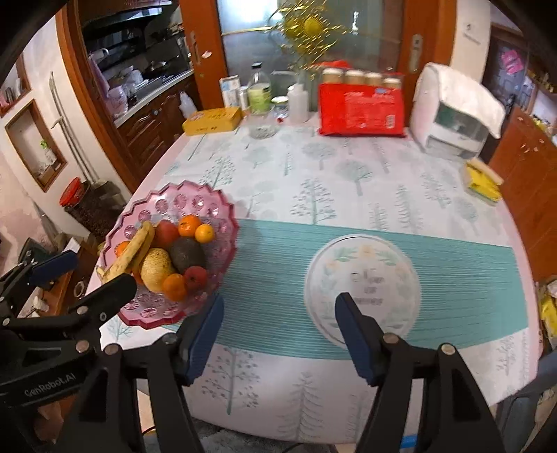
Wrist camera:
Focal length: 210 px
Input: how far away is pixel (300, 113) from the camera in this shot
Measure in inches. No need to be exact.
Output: 23 inches
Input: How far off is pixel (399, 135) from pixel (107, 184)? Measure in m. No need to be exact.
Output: 1.66 meters
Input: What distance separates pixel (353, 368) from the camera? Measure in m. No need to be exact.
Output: 0.25 meters
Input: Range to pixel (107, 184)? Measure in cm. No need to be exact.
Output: 107 centimeters
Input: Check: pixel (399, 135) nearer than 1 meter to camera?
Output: yes
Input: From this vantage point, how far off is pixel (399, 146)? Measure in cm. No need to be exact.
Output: 54 centimeters
